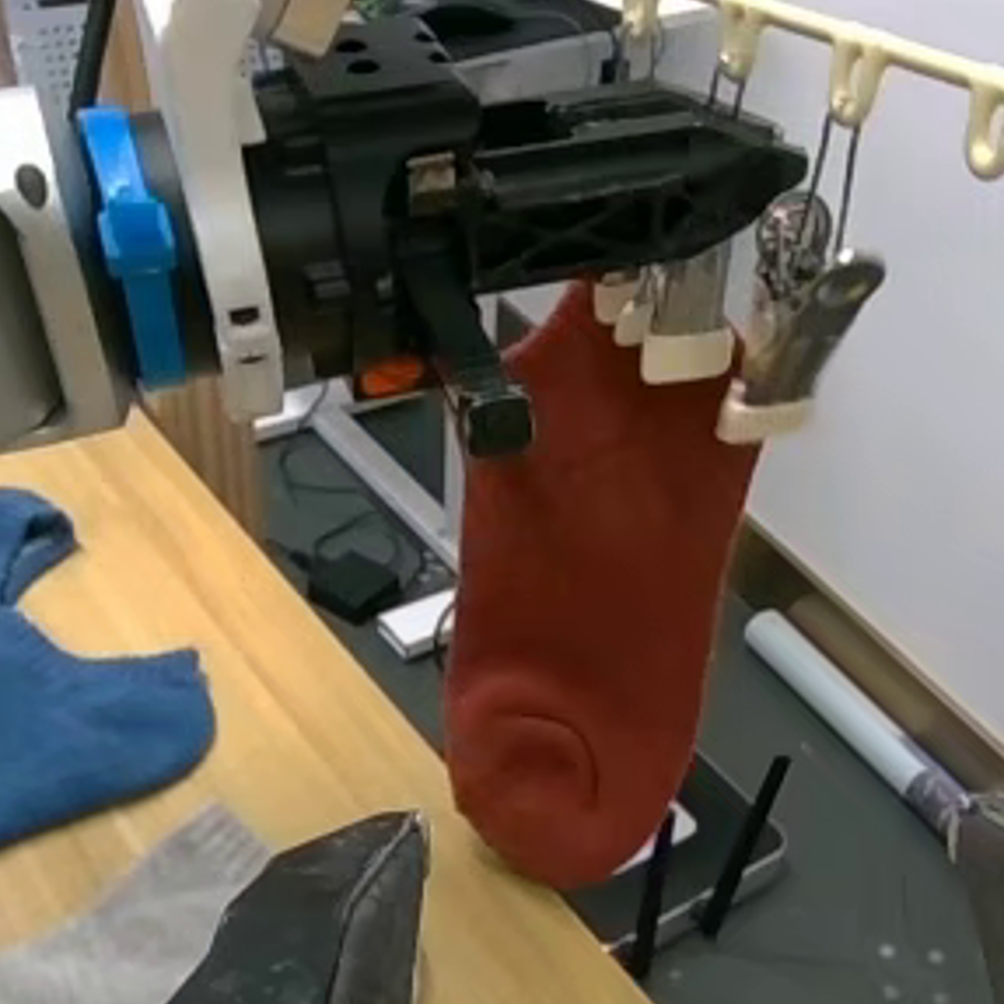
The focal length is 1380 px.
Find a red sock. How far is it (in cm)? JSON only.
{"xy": [613, 498], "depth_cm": 37.3}
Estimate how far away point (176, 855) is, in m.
0.426
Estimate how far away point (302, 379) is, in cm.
27.8
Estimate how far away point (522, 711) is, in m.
0.428
